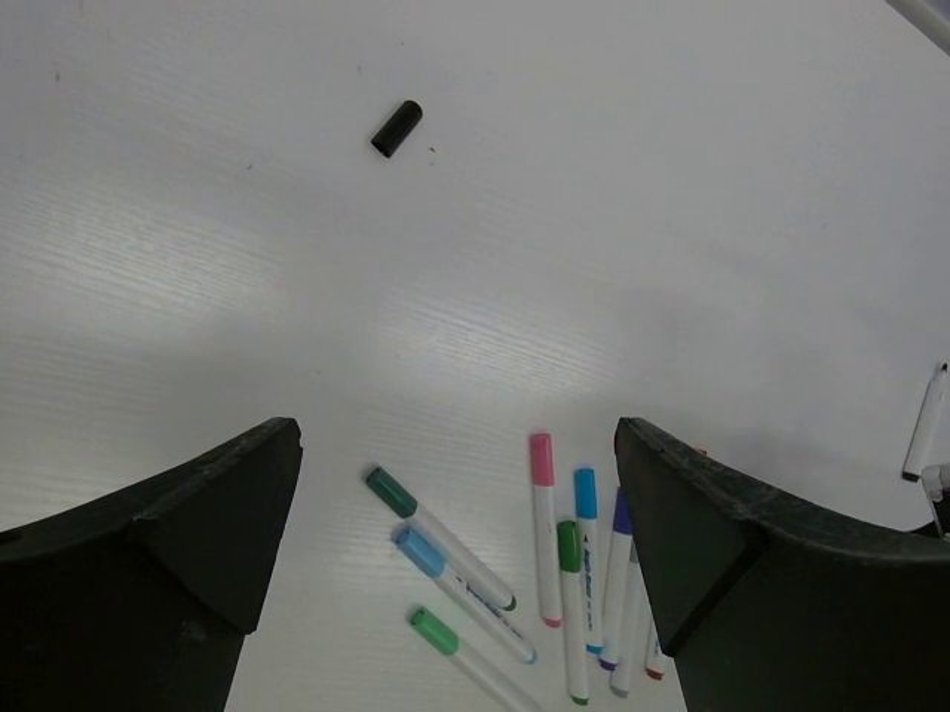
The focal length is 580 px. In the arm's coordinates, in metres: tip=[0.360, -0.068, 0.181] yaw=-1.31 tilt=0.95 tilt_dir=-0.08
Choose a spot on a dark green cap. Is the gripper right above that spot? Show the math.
Dark green cap: at (380, 481)
Where the gripper would land: (336, 391)
Offset right in the image ≈ 0.021 m
Offset up in the image ≈ -0.048 m
Image right, in the arm's axes = (cos(yaw), sin(yaw)) = (cos(-1.31), sin(-1.31)) = (0.258, -0.966)
Image up, in the arm's axes = (-sin(yaw), cos(yaw)) = (0.966, 0.258)
Move = offset right × image right + offset up × image up = 0.021 × (0.258, -0.966) + (-0.048) × (0.966, 0.258) = (-0.041, -0.033) m
Goal = tip + move = (0.360, -0.068) + (-0.041, -0.033) = (0.319, -0.101) m
Length of the move = √((-0.041)² + (-0.033)²) = 0.053 m
Lined up (within 0.02 m)? 0.053 ≥ 0.02, so no
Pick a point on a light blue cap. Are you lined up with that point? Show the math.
Light blue cap: at (585, 481)
Where the gripper would land: (336, 391)
Offset right in the image ≈ 0.152 m
Offset up in the image ≈ -0.061 m
Image right, in the arm's axes = (cos(yaw), sin(yaw)) = (cos(-1.31), sin(-1.31)) = (0.258, -0.966)
Image up, in the arm's axes = (-sin(yaw), cos(yaw)) = (0.966, 0.258)
Move = offset right × image right + offset up × image up = 0.152 × (0.258, -0.966) + (-0.061) × (0.966, 0.258) = (-0.020, -0.163) m
Goal = tip + move = (0.360, -0.068) + (-0.020, -0.163) = (0.340, -0.231) m
Length of the move = √((-0.020)² + (-0.163)²) = 0.164 m
Lined up (within 0.02 m)? 0.164 ≥ 0.02, so no
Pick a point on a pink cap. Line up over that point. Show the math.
Pink cap: at (542, 460)
Where the gripper would land: (336, 391)
Offset right in the image ≈ 0.120 m
Offset up in the image ≈ -0.046 m
Image right, in the arm's axes = (cos(yaw), sin(yaw)) = (cos(-1.31), sin(-1.31)) = (0.258, -0.966)
Image up, in the arm's axes = (-sin(yaw), cos(yaw)) = (0.966, 0.258)
Move = offset right × image right + offset up × image up = 0.120 × (0.258, -0.966) + (-0.046) × (0.966, 0.258) = (-0.013, -0.128) m
Goal = tip + move = (0.360, -0.068) + (-0.013, -0.128) = (0.347, -0.196) m
Length of the move = √((-0.013)² + (-0.128)²) = 0.129 m
Lined up to begin with (within 0.02 m)? 0.129 ≥ 0.02, so no
